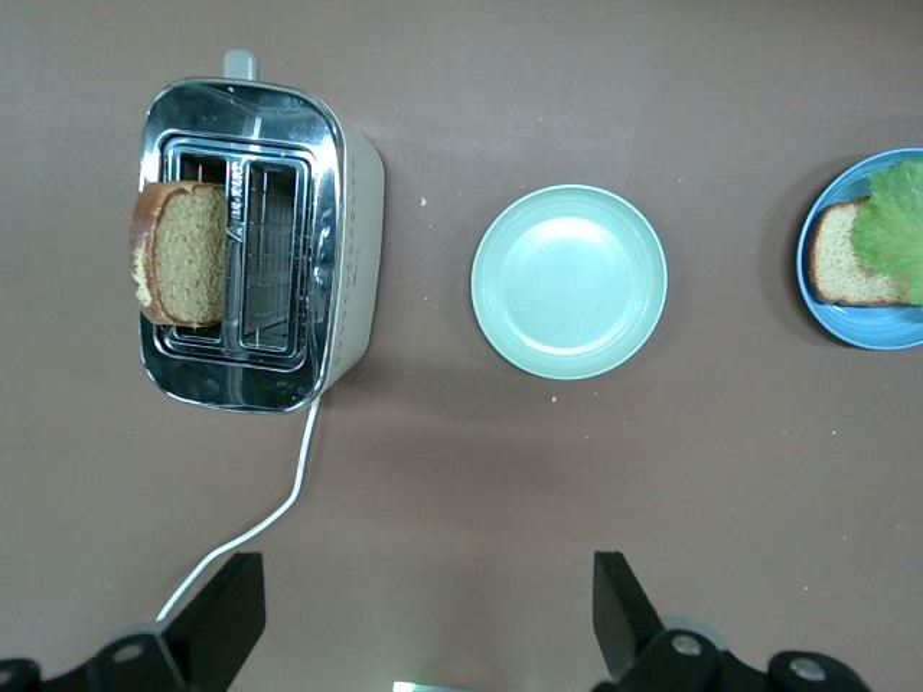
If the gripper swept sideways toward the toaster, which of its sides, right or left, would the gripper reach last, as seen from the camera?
Left
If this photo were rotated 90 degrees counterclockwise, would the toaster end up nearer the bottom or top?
Bottom
